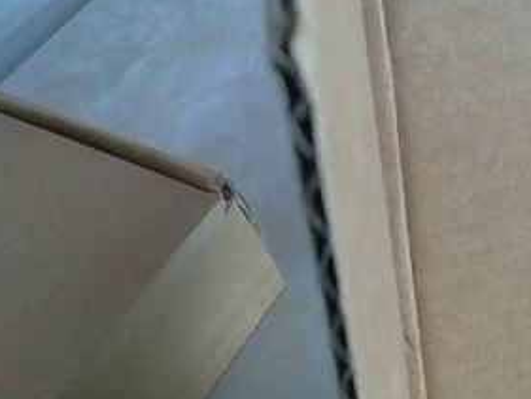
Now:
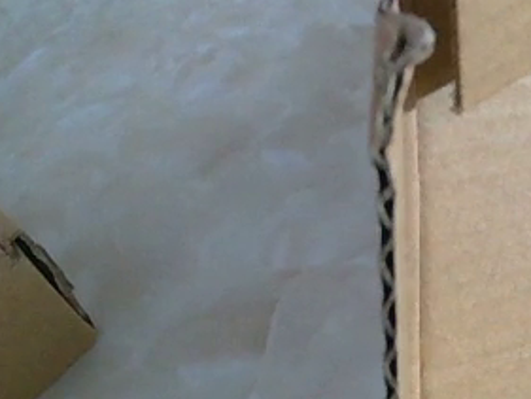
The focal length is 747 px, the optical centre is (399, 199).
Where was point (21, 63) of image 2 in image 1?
[126, 75]
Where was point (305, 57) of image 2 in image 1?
hidden
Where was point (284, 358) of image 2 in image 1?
hidden
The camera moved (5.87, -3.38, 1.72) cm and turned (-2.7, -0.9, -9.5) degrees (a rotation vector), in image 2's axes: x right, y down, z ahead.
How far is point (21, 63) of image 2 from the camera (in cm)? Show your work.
In image 1: (126, 75)
Lens distortion: small
Without the rotation = (126, 75) rotated by (2.7, 0.9, 9.5) degrees = (164, -3)
Shift in x = 164 - 21 = 143 px
Pixels from centre = 164 - 399 = -235 px
Depth = (focal length · move right - pixels from centre · move ahead) / shift = (747 · 5.87 - (-235) · 1.72) / 143 = (4384.89 - (-404.2)) / 143 = 4789.09 / 143 = 33.5 cm
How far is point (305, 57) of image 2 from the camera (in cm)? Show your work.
In image 1: hidden, so can't triangulate
Depth by eye ≈ 30.9 cm
